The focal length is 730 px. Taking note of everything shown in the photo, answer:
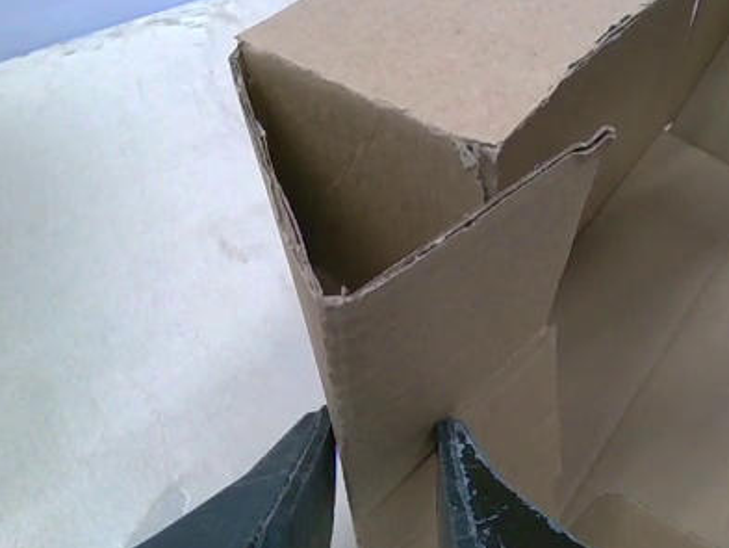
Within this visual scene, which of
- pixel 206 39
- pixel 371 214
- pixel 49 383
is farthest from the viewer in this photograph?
pixel 206 39

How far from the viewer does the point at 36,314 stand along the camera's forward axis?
339 millimetres

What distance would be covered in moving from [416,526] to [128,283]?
0.779 feet

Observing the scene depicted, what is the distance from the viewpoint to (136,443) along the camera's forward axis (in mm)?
286

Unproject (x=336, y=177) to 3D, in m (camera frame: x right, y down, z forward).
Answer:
(-0.005, -0.018, 0.137)

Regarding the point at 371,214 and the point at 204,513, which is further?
the point at 371,214

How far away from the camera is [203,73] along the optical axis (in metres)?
0.488

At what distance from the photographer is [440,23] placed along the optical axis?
0.436 feet

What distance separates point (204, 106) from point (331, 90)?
354 millimetres

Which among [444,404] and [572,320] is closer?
[444,404]

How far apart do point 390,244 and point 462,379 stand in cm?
2.9

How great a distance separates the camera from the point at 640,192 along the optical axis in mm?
347

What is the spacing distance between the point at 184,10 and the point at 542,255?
19.46 inches

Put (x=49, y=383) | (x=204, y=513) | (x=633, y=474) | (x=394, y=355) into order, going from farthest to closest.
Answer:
(x=49, y=383) > (x=633, y=474) > (x=394, y=355) > (x=204, y=513)

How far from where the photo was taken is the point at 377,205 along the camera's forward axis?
0.133 metres

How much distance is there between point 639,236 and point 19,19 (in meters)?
0.425

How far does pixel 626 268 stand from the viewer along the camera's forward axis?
1.069 ft

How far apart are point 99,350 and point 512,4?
249 millimetres

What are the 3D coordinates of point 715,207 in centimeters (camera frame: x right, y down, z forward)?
(17.3, -3.3, 34.5)

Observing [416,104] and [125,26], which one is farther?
[125,26]

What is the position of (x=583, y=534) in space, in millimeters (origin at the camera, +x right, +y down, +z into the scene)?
(78, 93, 248)

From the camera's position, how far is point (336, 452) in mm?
134

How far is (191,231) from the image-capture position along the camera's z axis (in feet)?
1.231
